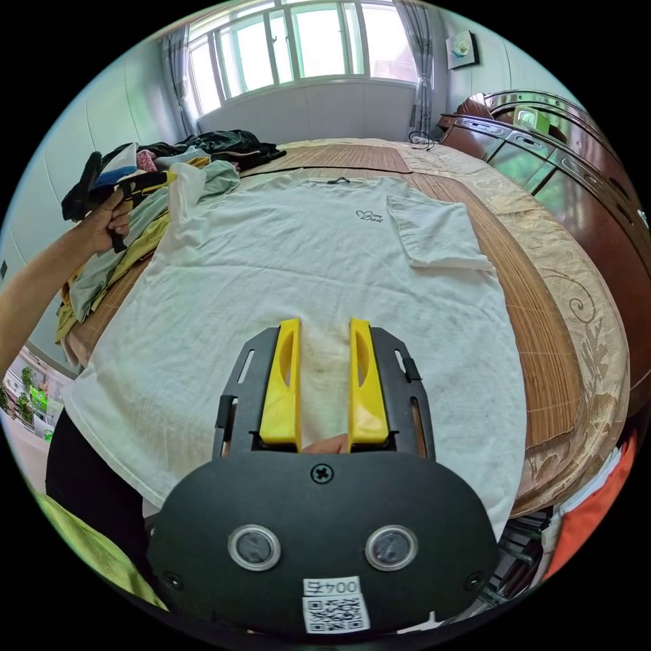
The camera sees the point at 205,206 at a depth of 40 centimetres.
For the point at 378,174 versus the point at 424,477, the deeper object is the point at 378,174.
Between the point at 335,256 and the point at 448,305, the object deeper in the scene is the point at 335,256.
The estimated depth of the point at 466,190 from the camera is 39 centimetres.
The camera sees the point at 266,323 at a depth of 20 centimetres.
